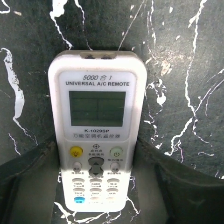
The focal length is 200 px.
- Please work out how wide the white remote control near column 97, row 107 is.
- 4.8 cm
